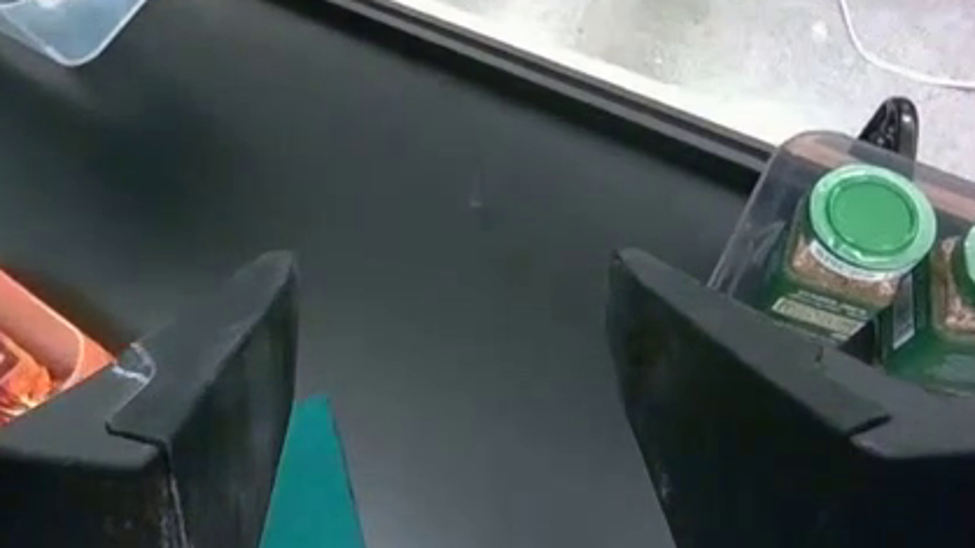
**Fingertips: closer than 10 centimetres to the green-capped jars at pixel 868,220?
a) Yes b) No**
b) No

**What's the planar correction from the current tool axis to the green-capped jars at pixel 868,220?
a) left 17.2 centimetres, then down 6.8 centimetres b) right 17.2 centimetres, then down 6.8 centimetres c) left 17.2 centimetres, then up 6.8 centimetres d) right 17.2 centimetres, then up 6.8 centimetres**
b) right 17.2 centimetres, then down 6.8 centimetres

